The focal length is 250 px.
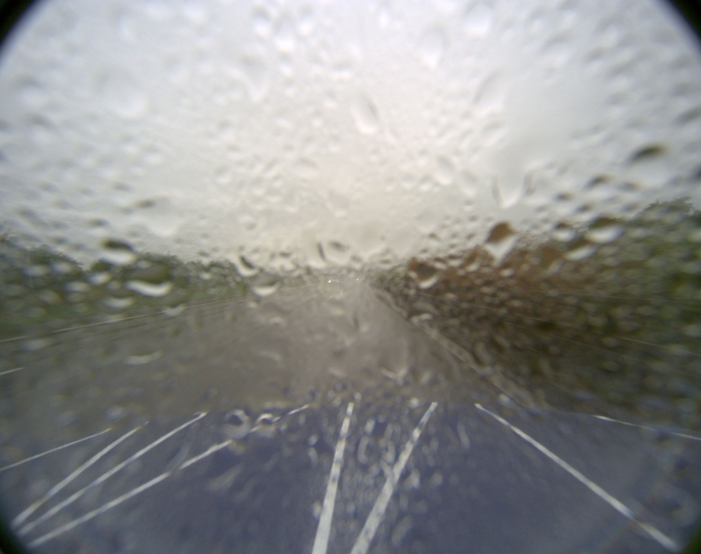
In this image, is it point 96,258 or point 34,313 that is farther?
point 96,258

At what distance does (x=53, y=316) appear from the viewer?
13397mm

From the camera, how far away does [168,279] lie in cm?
2563

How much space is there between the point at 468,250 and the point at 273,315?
28.5 ft

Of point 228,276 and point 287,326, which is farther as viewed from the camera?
point 228,276

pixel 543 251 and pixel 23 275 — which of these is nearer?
pixel 543 251

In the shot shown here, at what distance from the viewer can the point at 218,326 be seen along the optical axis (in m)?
9.04

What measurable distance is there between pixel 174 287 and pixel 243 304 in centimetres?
1310

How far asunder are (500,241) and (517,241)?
3.00ft

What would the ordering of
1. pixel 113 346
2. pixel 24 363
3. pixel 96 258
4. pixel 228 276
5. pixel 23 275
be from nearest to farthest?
pixel 24 363
pixel 113 346
pixel 23 275
pixel 96 258
pixel 228 276

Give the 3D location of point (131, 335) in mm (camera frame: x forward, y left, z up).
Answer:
(7974, 7126, -1784)

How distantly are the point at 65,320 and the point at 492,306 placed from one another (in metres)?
18.5

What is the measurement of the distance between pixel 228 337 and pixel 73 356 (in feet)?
10.4

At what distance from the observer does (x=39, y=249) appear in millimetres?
15898

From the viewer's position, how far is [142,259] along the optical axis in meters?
23.3

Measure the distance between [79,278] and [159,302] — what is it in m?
4.89

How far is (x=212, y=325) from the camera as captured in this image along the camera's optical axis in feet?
30.4

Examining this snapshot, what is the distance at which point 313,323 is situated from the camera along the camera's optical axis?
878cm

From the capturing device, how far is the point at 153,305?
17371 millimetres

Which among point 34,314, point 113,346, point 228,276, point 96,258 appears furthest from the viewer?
point 228,276

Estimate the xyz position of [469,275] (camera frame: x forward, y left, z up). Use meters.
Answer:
(7.10, -3.41, 0.13)

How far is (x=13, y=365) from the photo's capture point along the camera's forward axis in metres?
5.29

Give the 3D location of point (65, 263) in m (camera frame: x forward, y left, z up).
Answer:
(16.68, 19.43, 1.10)
